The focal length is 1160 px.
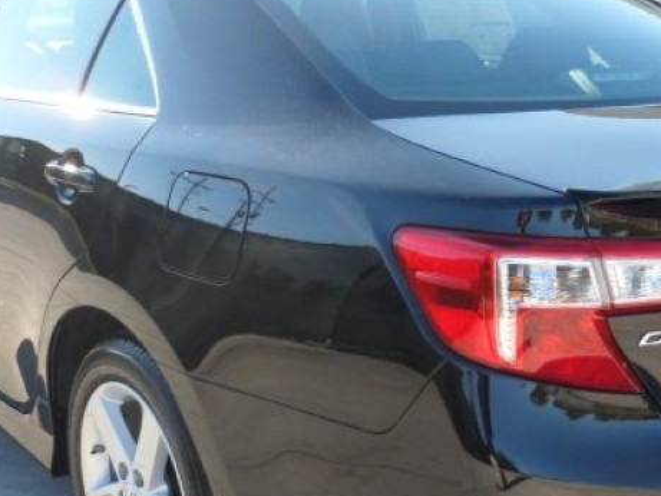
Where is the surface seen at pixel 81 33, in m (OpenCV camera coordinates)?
(-0.62, -0.54, 2.96)

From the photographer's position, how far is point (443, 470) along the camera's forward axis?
1801 mm

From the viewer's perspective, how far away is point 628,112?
232cm

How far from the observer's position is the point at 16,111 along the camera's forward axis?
299 centimetres

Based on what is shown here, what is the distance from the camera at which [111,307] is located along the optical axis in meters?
2.48

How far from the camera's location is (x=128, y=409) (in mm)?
2606

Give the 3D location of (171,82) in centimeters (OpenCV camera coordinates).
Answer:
(-34, -35, 248)

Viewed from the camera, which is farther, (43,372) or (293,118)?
(43,372)

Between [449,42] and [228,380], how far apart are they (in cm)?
100

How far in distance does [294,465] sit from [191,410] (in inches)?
11.8

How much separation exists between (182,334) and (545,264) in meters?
0.80

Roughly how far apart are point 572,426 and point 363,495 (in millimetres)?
386

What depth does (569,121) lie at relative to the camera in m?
2.22

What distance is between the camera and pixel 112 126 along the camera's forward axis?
2.59 meters

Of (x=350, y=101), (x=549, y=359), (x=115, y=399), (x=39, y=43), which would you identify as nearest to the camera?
(x=549, y=359)

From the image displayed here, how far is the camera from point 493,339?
1.78m

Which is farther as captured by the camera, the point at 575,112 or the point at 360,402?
the point at 575,112

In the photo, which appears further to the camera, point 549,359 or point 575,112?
point 575,112

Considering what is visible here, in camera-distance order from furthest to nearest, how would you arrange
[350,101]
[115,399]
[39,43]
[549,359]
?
1. [39,43]
2. [115,399]
3. [350,101]
4. [549,359]

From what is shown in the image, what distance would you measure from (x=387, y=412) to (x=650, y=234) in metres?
0.50

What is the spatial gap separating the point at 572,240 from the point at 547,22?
125 centimetres

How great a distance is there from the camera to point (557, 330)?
1771mm

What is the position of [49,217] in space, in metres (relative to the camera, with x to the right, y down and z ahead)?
(-0.65, -0.07, 2.74)
